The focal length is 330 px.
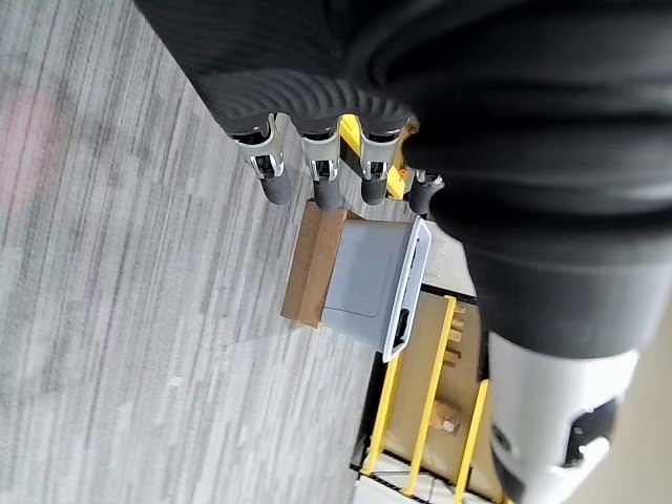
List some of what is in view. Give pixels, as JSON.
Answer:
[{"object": "box", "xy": [368, 277]}]

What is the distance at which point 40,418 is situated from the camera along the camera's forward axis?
0.521 m

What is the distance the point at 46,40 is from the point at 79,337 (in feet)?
1.421

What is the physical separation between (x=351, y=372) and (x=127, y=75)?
1.527 metres

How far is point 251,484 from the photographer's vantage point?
1127mm

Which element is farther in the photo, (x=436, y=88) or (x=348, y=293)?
(x=348, y=293)

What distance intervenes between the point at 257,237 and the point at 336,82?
813 mm

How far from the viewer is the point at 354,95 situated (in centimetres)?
8.7

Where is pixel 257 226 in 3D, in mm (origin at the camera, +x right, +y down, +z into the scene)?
(-221, -116, 849)

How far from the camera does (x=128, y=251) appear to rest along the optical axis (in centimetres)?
58.2

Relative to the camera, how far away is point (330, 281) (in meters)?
0.994

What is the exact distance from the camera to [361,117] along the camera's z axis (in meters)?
0.112

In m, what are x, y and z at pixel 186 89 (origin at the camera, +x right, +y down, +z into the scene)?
(-0.285, -0.330, 0.600)

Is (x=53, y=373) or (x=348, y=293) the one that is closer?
(x=53, y=373)

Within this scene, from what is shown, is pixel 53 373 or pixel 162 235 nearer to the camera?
pixel 53 373

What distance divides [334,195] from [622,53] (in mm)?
153

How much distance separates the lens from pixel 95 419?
600 mm

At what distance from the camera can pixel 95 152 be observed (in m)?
0.504
